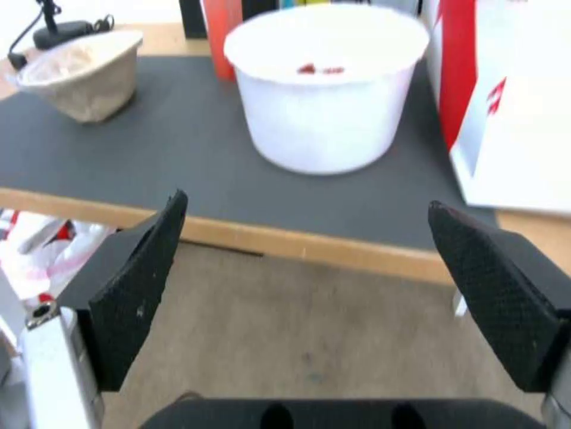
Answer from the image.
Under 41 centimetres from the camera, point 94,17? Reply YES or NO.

NO

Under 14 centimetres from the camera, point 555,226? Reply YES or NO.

NO

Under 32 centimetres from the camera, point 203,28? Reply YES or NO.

NO

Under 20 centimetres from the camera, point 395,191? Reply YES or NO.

NO

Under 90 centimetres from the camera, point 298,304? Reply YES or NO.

NO

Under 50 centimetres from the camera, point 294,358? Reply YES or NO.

NO

